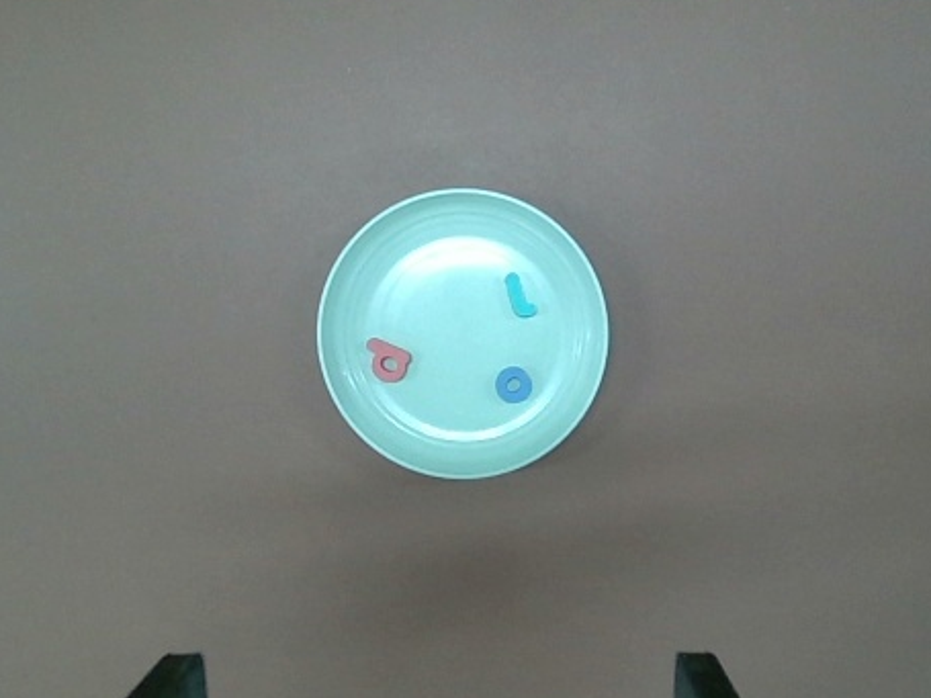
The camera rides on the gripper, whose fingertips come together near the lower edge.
how far is the hand from the green plate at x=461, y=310 at the finger tips 40.5 centimeters
